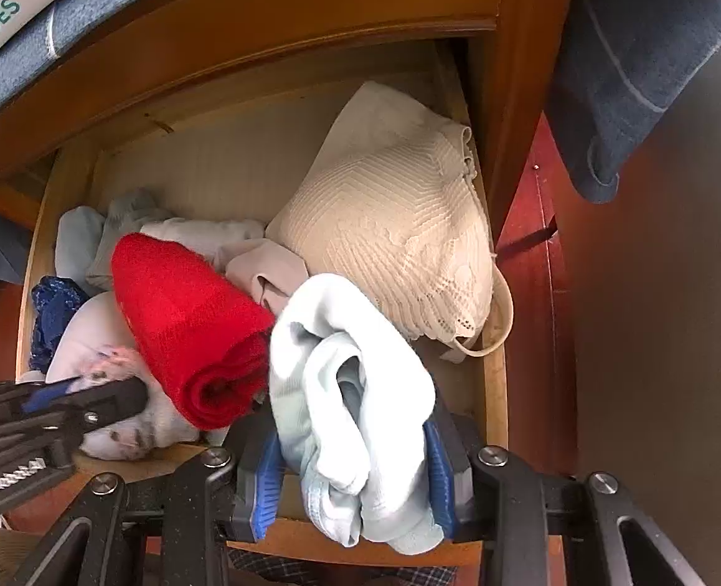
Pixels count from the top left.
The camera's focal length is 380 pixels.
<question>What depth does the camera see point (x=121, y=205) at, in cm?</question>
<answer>Its depth is about 27.9 cm.</answer>
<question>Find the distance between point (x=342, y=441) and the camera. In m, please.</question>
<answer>I'd estimate 0.077 m.</answer>
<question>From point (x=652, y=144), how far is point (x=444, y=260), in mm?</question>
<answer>Looks like 175 mm.</answer>
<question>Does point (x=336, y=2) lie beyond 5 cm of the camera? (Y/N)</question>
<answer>Y.</answer>
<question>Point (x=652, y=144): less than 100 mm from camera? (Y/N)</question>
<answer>N.</answer>
